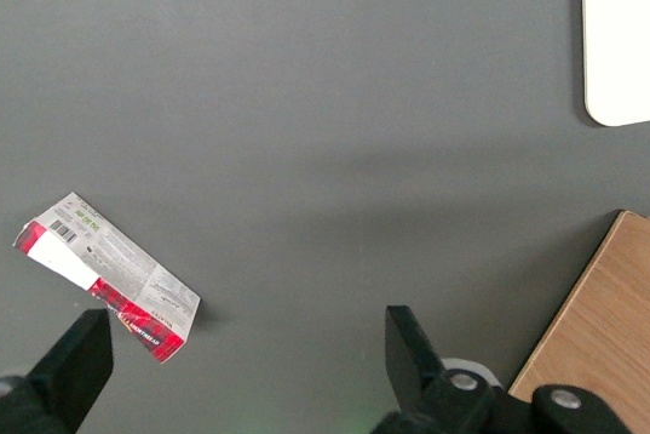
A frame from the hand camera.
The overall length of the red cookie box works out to 21.3 centimetres.
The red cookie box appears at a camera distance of 51.6 centimetres.
